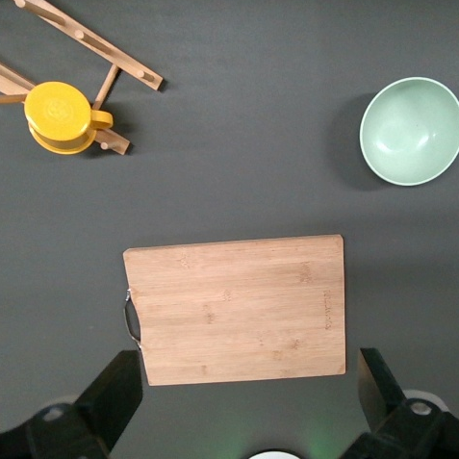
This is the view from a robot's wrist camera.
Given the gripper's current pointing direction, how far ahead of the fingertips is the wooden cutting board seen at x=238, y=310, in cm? about 41.2 cm
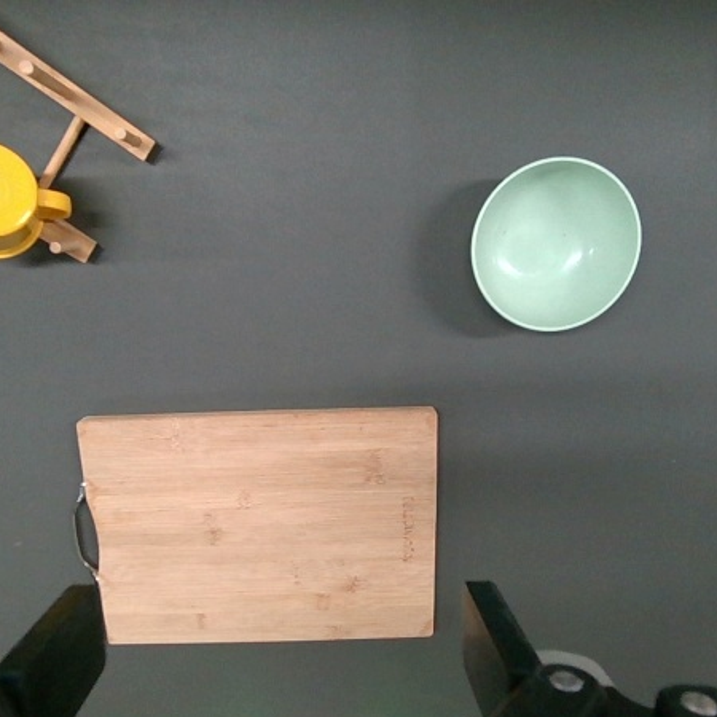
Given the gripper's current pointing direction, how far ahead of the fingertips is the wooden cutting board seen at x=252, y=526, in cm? about 41.7 cm
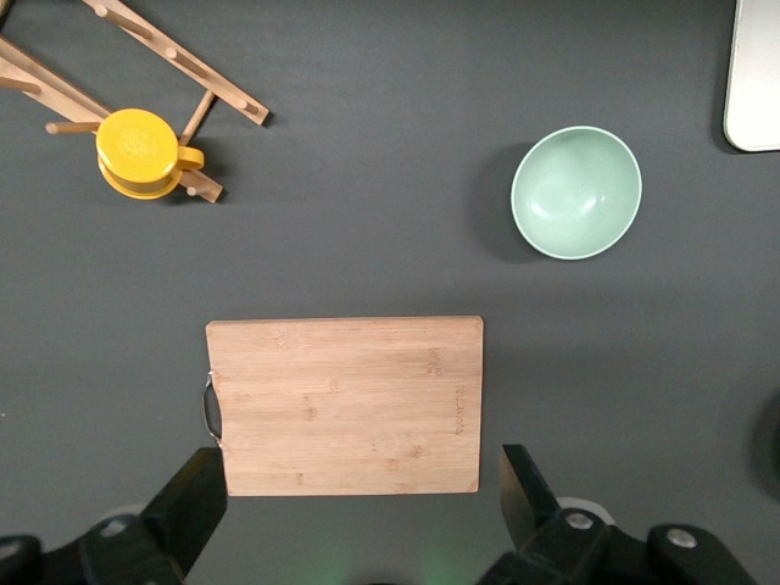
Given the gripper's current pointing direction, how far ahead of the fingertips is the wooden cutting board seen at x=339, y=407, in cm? about 41.4 cm
